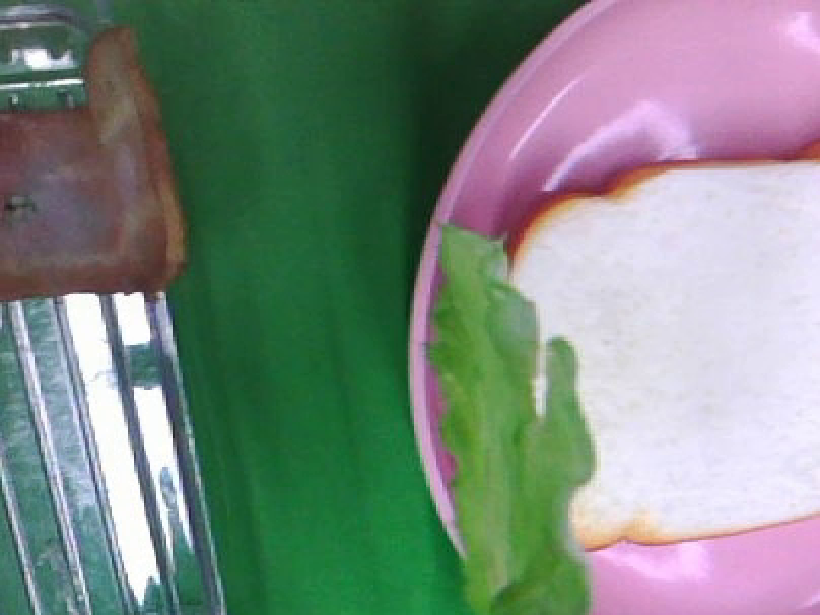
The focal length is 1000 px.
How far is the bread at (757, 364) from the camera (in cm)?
27.3
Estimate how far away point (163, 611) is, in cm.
27.3
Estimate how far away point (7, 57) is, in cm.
23.4
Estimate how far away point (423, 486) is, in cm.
28.4
